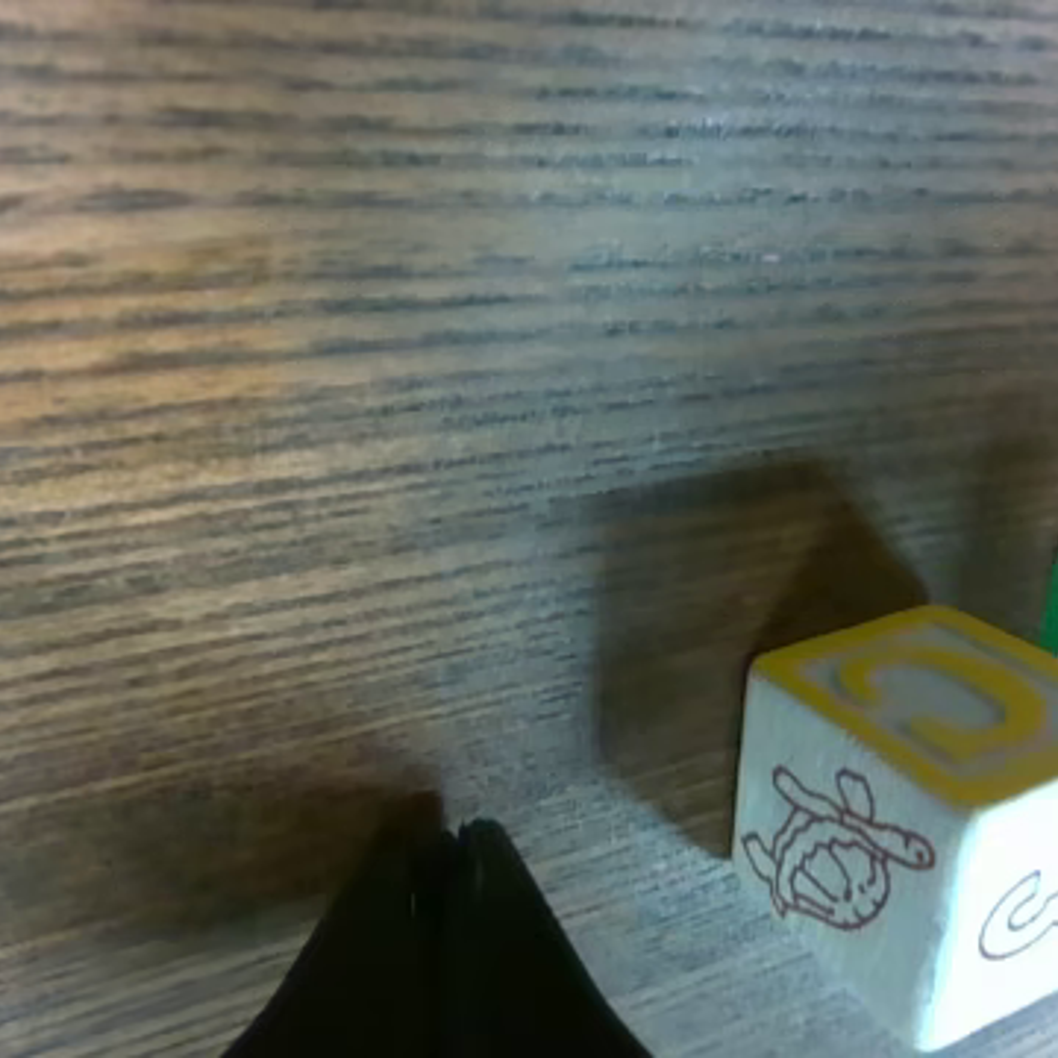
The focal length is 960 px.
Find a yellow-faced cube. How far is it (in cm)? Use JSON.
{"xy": [953, 768], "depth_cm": 8.8}
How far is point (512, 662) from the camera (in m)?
0.096
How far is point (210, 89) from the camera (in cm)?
6.8
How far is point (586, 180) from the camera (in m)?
0.081
